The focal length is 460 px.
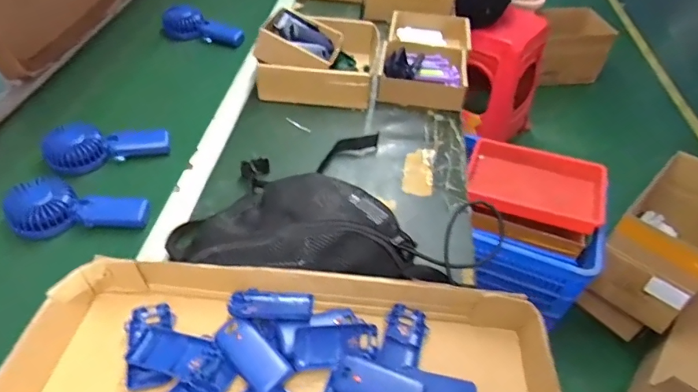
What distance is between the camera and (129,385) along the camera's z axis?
0.46m

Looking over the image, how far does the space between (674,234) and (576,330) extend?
17.71 inches

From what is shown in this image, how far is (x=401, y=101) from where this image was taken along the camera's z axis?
847 millimetres

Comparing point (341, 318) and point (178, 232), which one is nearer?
point (341, 318)

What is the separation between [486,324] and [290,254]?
0.24m

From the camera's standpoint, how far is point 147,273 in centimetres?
54.0

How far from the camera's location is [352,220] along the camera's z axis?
530 mm

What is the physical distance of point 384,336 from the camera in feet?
1.67

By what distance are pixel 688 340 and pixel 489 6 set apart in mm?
1138

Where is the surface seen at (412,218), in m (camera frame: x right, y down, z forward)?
(0.095, 0.034, 0.685)

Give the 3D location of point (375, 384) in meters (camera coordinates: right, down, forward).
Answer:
(0.027, 0.191, 0.463)

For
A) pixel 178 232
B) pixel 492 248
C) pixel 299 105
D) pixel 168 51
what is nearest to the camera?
pixel 178 232

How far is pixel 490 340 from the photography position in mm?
534

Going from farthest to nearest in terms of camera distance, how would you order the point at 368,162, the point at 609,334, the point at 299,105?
the point at 609,334, the point at 299,105, the point at 368,162

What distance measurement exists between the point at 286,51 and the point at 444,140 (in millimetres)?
312

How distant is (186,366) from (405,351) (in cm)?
23.2

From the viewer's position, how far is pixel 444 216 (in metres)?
0.68

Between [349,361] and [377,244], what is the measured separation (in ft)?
0.44

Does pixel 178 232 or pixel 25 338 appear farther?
pixel 178 232

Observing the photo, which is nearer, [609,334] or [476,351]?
[476,351]

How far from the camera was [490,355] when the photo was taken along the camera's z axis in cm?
52.7

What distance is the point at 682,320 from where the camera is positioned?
125.4 centimetres

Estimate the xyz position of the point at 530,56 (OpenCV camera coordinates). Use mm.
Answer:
(684, -524, 1727)
